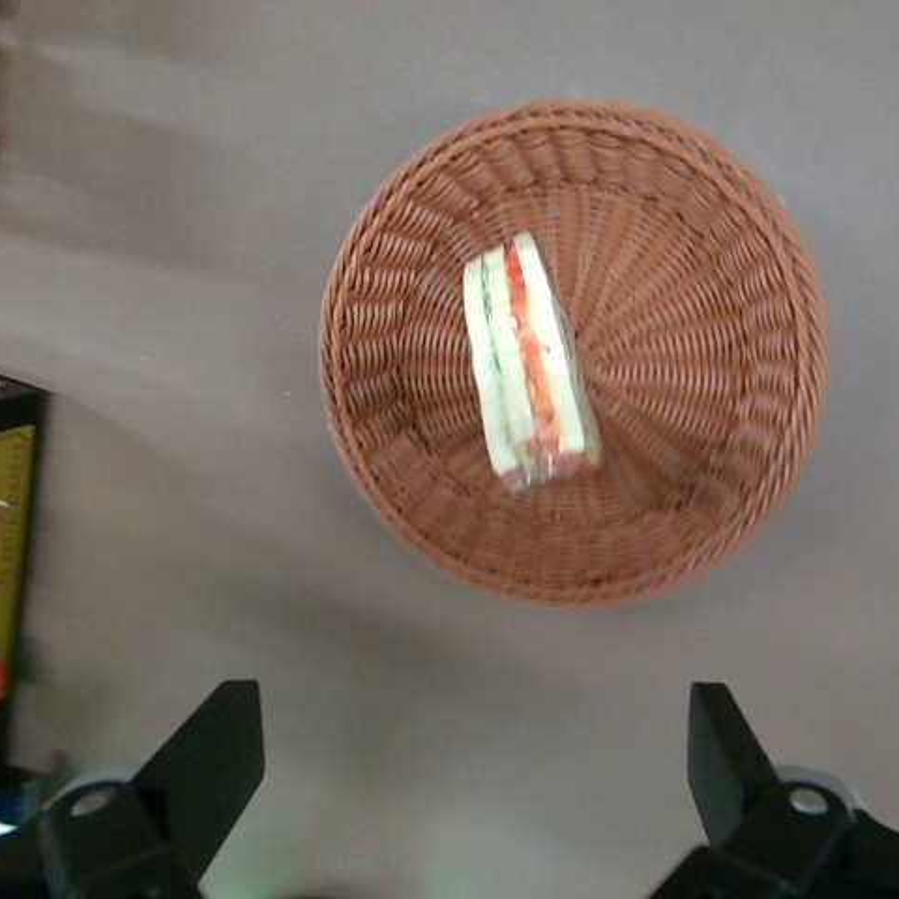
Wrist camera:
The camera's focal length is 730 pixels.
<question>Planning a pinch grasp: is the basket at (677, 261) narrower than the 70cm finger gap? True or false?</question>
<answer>true</answer>
